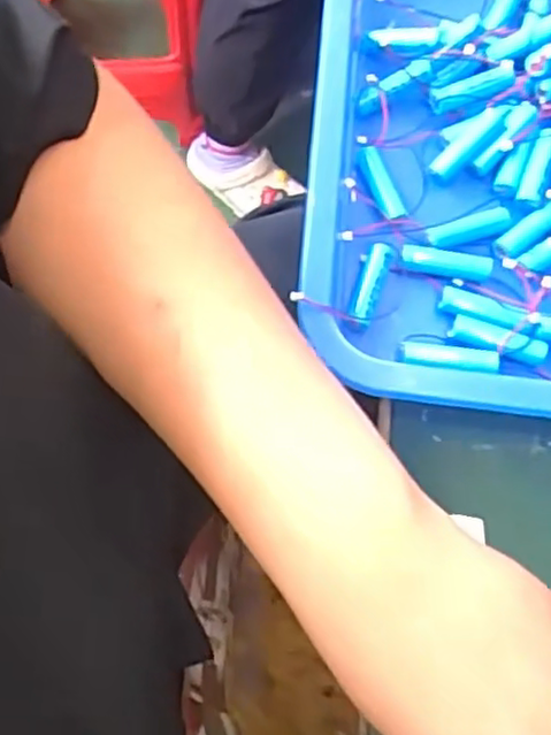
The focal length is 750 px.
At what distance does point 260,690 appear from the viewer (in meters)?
0.788

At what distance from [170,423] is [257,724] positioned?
1.800 ft

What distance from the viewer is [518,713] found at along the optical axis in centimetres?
27.3

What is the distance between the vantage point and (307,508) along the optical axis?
27.9 centimetres

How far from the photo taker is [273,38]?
2.963 ft

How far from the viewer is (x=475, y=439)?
1.347 ft

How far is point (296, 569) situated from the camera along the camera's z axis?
0.920ft

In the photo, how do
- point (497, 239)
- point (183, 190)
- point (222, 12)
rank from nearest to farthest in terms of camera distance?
point (183, 190) < point (497, 239) < point (222, 12)

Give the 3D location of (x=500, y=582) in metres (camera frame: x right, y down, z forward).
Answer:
(0.078, 0.075, 0.285)

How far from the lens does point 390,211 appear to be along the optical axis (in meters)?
0.429

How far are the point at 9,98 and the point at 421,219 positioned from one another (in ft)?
0.800

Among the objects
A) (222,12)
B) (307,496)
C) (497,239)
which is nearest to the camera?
(307,496)

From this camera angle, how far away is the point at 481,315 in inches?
16.35

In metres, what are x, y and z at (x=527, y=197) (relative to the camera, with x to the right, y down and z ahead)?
(0.144, -0.100, 0.447)

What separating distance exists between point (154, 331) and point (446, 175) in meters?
0.232

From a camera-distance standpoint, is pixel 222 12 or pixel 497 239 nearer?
pixel 497 239

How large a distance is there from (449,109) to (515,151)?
0.148 ft

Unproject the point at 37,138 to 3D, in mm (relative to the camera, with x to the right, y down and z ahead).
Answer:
(-98, -94, 294)

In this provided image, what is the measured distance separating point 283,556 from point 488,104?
299 mm

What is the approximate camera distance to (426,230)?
0.422 metres

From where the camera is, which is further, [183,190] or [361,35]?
[361,35]

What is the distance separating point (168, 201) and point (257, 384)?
85 millimetres
